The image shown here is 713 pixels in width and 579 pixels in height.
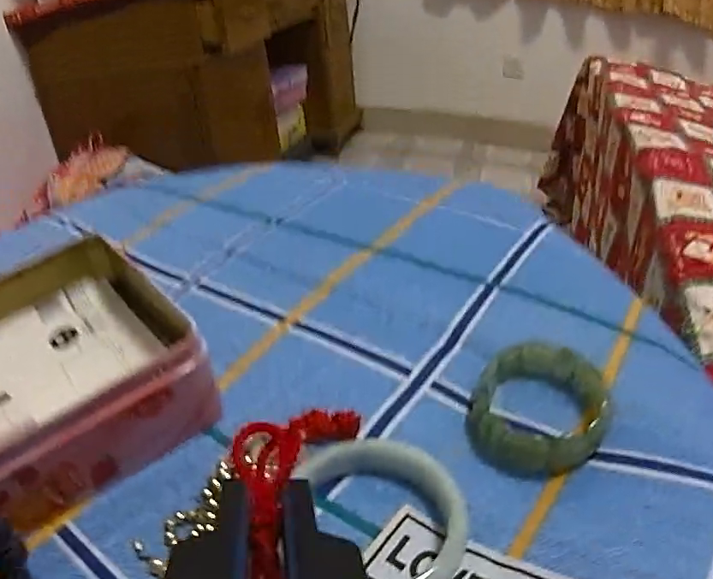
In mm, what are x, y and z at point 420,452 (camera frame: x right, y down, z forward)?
(26, 62, 196)

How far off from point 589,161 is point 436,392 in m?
0.934

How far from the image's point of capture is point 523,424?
21.4cm

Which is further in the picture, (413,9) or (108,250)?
(413,9)

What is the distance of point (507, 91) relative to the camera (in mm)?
2029

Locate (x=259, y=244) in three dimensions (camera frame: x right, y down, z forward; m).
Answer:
(-0.063, -0.030, 0.340)

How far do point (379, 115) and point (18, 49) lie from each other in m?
1.512

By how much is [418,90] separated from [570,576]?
2.221 meters

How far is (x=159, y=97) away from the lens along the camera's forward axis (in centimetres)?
115.9

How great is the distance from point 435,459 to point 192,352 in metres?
0.109

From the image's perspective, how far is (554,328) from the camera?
0.839 feet

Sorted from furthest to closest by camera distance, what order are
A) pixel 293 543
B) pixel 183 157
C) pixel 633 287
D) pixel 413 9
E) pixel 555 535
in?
pixel 413 9 → pixel 183 157 → pixel 633 287 → pixel 555 535 → pixel 293 543

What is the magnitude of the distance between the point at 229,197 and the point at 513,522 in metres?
0.314

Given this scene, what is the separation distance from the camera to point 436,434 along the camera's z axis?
218mm

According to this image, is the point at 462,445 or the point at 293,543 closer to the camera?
the point at 293,543

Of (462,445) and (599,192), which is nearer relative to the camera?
(462,445)

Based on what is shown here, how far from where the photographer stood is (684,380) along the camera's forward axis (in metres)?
0.219

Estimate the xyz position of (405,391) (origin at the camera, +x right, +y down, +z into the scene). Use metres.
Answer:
(0.023, 0.046, 0.237)

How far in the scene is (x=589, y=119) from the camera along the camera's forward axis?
1001mm

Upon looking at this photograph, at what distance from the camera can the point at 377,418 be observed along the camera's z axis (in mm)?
225

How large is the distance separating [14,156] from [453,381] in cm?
142.9

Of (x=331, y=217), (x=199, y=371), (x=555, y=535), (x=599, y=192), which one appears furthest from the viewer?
(x=599, y=192)

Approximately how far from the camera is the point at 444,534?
180 mm
